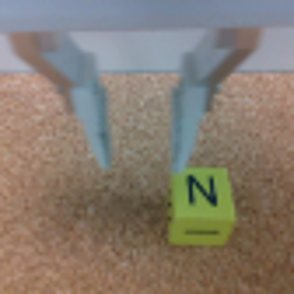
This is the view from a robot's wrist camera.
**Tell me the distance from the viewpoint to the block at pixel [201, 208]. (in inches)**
roughly 8.2 inches

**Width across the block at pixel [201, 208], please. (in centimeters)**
roughly 3.6 centimeters

